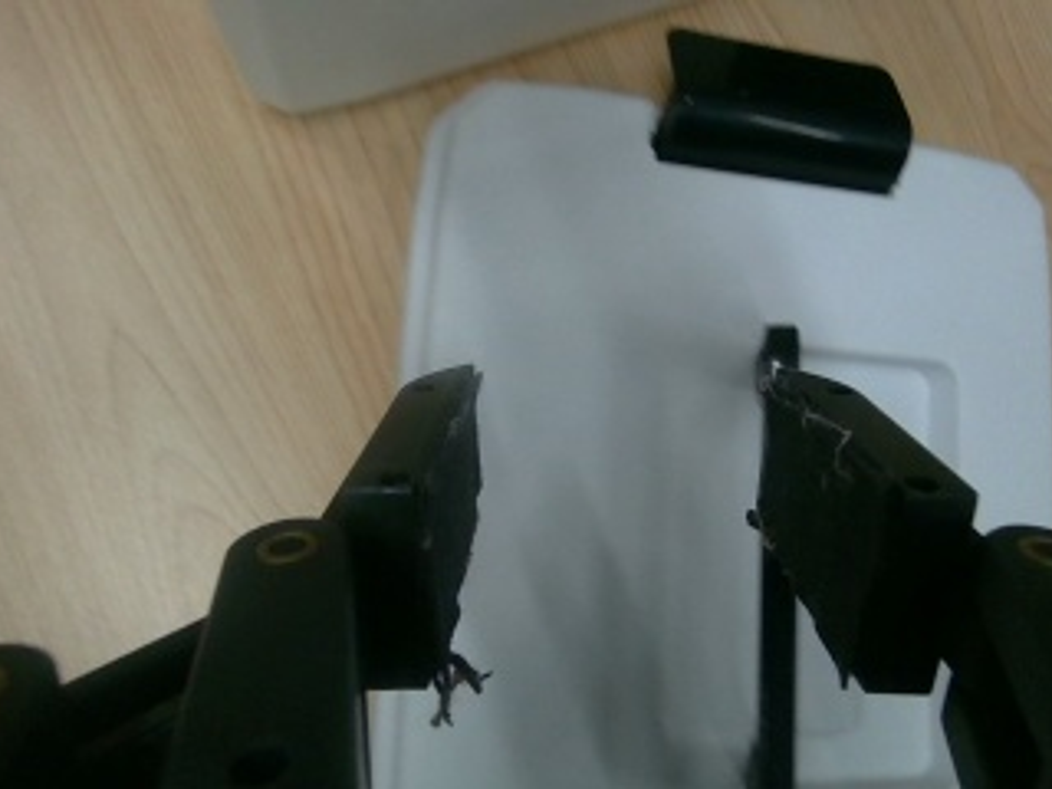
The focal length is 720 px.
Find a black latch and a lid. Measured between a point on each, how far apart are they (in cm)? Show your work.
Black latch: pixel (784, 110), depth: about 17.7 cm
Lid: pixel (596, 435), depth: about 16.9 cm
Gap in the image plane: about 9.3 cm
Depth gap = 17.7 - 16.9 = 0.8 cm
Distance = sqrt(gap in the image plane^2 + depth gap^2) = sqrt(9.3^2 + 0.8^2) = 9.3 cm
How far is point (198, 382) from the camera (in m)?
0.176
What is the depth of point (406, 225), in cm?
19.1
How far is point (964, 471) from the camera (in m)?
0.193
